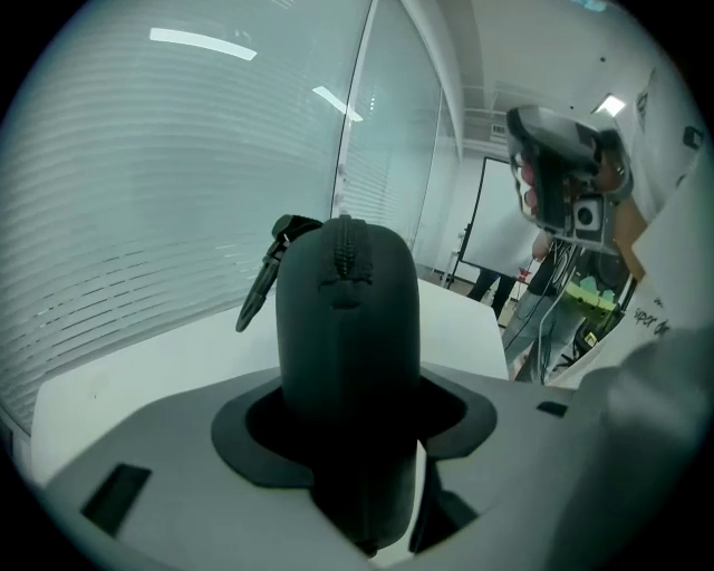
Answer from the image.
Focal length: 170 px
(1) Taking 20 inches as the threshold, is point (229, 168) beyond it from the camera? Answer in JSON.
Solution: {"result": false}
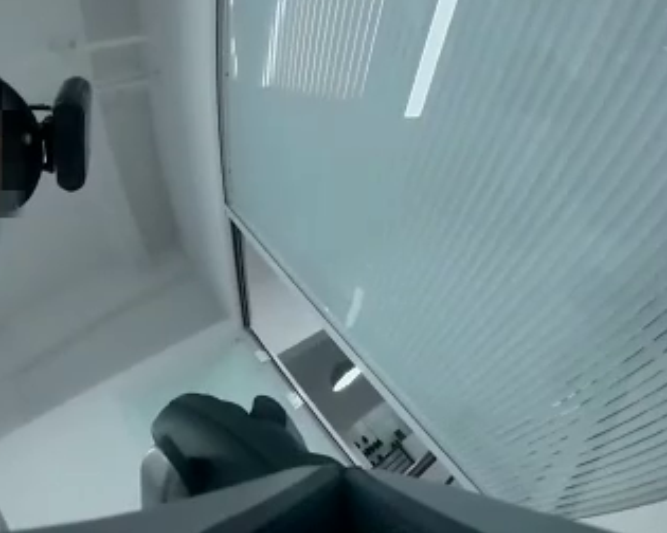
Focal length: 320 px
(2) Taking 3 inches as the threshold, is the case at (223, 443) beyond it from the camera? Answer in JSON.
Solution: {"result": true}
